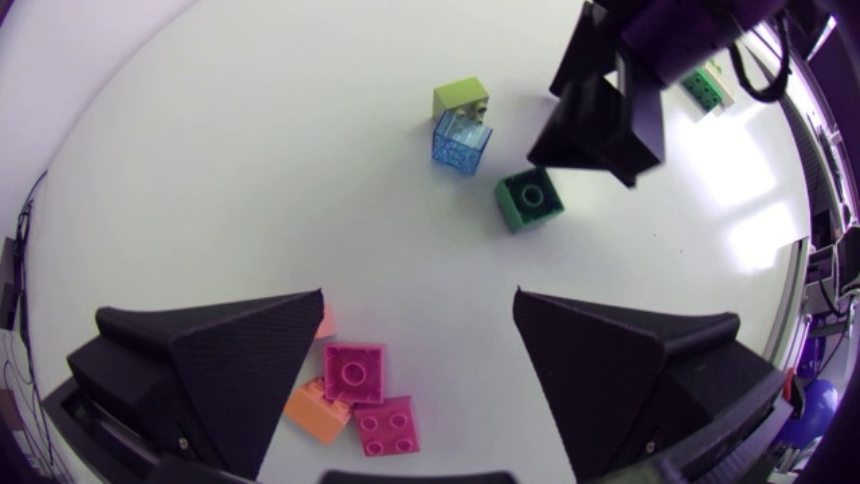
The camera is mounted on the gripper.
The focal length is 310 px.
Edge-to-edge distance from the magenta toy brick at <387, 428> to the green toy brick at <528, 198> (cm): 11.1
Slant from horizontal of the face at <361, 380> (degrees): 6
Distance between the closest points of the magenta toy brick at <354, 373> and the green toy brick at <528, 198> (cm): 9.7
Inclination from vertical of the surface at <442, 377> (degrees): 90
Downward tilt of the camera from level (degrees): 78
